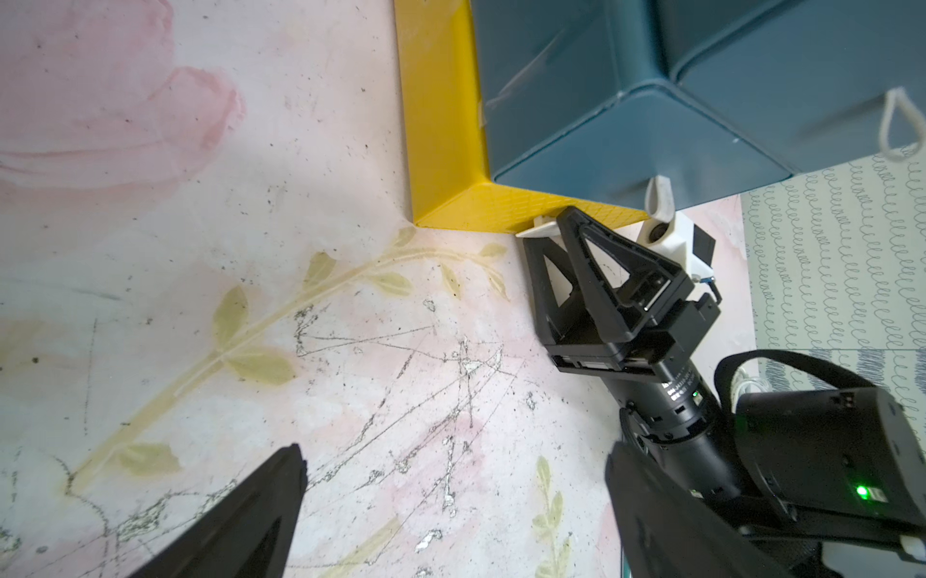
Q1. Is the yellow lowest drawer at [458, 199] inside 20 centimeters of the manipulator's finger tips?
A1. yes

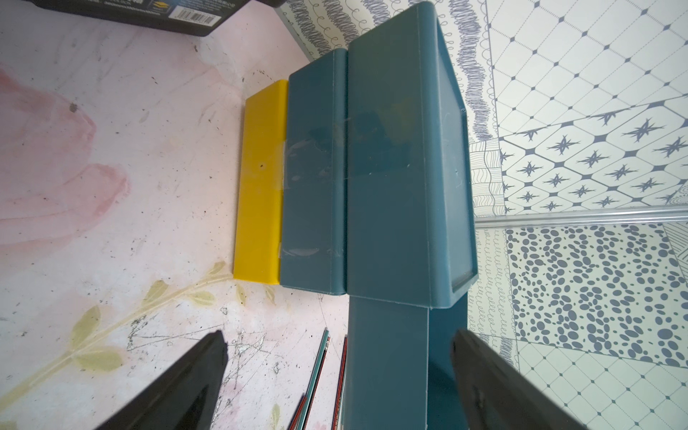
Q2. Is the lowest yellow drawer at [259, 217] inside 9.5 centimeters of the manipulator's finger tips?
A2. no

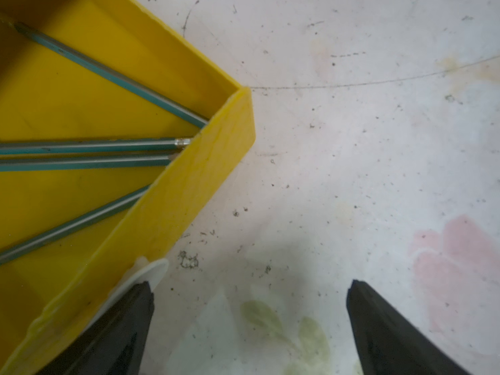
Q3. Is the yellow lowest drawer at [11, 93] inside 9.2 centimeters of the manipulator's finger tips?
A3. no

